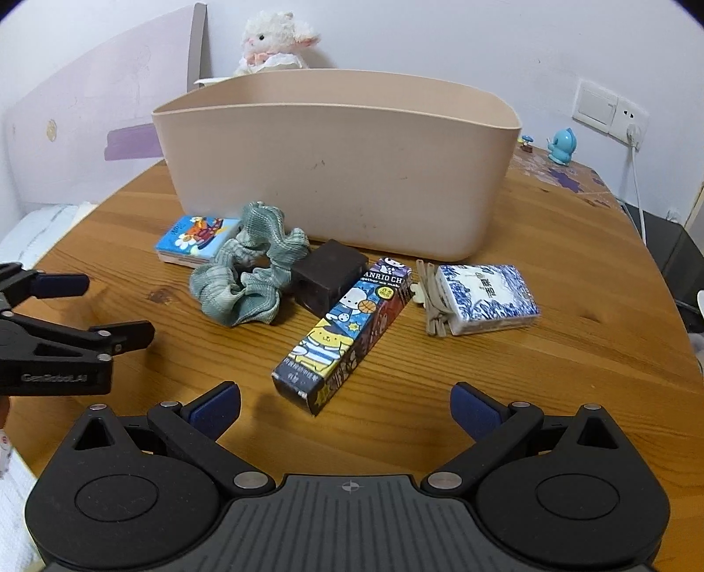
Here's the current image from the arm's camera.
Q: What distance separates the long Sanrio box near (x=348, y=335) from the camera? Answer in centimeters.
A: 17.6cm
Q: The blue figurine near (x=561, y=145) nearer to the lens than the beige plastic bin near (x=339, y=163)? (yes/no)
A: No
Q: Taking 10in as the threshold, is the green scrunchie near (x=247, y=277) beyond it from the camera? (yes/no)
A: No
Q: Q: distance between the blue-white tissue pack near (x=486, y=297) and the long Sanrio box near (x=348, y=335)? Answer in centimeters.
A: 9.3cm
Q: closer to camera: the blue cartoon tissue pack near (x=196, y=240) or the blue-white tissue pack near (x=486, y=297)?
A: The blue-white tissue pack
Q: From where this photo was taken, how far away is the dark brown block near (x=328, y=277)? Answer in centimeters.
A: 19.4cm
